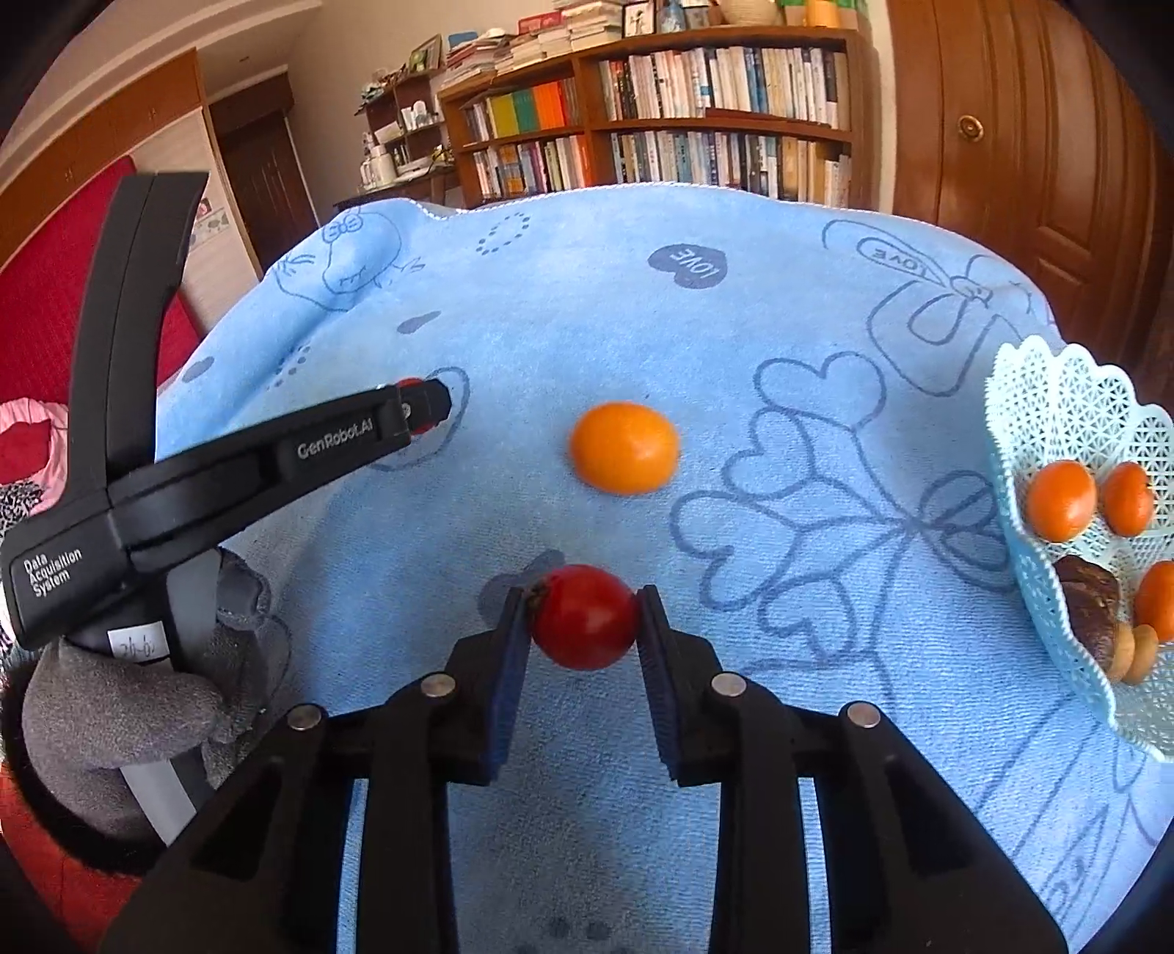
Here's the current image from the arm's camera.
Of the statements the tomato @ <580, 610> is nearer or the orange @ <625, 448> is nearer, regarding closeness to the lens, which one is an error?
the orange is nearer
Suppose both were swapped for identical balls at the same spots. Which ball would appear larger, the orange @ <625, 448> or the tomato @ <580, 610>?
the tomato
